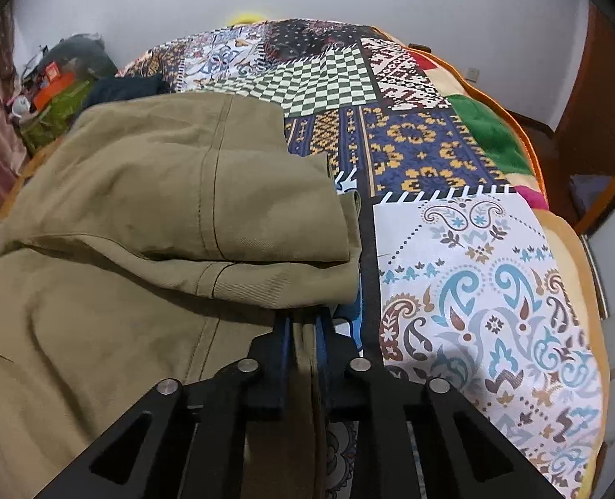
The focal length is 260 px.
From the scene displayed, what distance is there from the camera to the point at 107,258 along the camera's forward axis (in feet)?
0.351

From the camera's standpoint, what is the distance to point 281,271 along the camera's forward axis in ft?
0.356

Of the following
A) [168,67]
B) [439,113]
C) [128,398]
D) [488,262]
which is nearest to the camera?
[128,398]

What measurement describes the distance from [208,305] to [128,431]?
0.076m

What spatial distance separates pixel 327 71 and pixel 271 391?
0.401m

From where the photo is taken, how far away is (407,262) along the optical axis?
12.0 centimetres

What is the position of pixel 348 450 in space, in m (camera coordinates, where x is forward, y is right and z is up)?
(0.083, 0.018, -0.084)

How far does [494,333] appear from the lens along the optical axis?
0.275 feet

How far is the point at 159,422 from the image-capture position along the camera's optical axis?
4.5 cm

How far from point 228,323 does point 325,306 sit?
4.6cm

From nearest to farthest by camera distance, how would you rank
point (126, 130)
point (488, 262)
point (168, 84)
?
1. point (488, 262)
2. point (126, 130)
3. point (168, 84)

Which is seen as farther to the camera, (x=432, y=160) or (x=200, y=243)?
(x=432, y=160)

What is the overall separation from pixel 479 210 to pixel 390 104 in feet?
0.572

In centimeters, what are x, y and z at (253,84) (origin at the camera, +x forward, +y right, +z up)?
(32.0, -7.8, 24.6)

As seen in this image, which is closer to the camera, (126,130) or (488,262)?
(488,262)

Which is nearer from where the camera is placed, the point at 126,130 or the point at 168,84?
the point at 126,130

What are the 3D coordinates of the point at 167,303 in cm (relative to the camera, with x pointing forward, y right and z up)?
(11.0, -6.8, -2.6)

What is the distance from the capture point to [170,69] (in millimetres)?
417

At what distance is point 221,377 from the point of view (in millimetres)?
67

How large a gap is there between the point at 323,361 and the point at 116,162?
14.1cm

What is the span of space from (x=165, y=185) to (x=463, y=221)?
5.91 inches

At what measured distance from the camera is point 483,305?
92mm

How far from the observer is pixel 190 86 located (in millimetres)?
416
